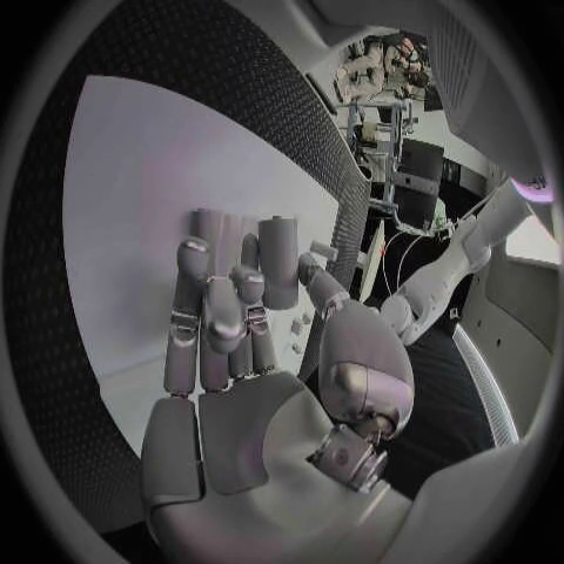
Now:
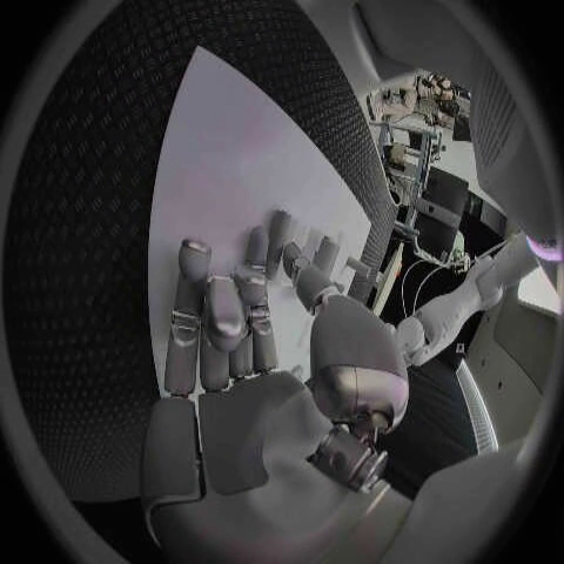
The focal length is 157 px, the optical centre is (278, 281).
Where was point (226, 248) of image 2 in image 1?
[146, 265]
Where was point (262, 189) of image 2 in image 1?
[176, 192]
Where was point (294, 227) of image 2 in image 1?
[221, 224]
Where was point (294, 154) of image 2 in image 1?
[213, 143]
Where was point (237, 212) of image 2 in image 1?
[151, 224]
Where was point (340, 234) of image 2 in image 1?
[297, 220]
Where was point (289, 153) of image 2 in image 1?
[206, 143]
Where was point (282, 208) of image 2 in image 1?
[207, 206]
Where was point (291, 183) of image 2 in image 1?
[215, 176]
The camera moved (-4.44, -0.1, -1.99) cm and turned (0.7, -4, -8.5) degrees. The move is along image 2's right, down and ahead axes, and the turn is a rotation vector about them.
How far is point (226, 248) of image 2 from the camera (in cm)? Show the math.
In image 1: (146, 265)
Lens distortion: too large to triangulate
Depth by eye ~ 11.3 cm
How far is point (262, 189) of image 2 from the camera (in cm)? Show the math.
In image 1: (176, 192)
Lens distortion: too large to triangulate
Depth by eye ~ 11.5 cm
